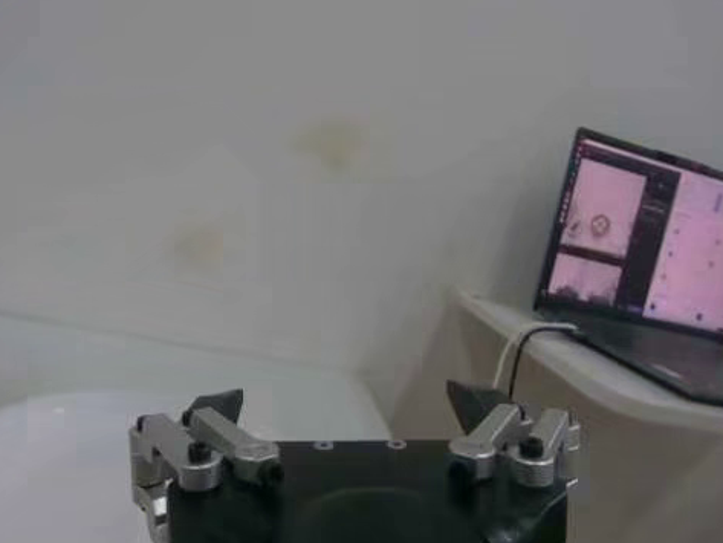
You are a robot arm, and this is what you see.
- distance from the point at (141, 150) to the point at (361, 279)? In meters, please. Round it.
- 0.36 m
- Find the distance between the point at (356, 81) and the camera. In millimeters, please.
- 710 mm
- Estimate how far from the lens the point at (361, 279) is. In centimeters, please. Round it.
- 76 cm
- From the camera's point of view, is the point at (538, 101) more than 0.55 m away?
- yes
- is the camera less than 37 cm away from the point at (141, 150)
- no
